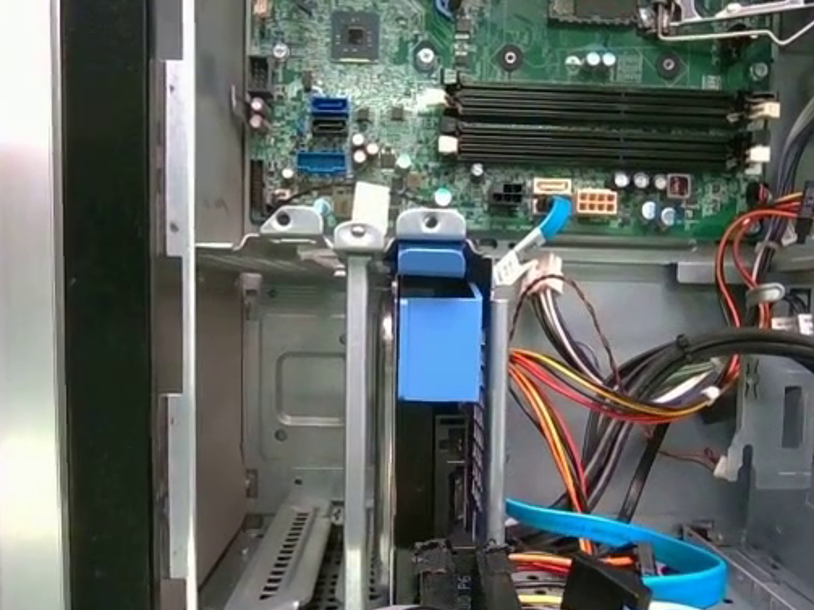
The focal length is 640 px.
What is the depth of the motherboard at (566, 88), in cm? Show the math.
Physical size ≈ 23.7 cm
Edge pixels: (249, 79), (770, 95)
Size in pixels = √((770 - 249)² + (95 - 79)²) = 521 px
Depth = focal length · physical size / size in pixels = 640 · 23.7 / 521 = 29.1 cm
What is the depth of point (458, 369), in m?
0.162
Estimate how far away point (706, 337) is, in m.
0.261
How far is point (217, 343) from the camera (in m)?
0.264
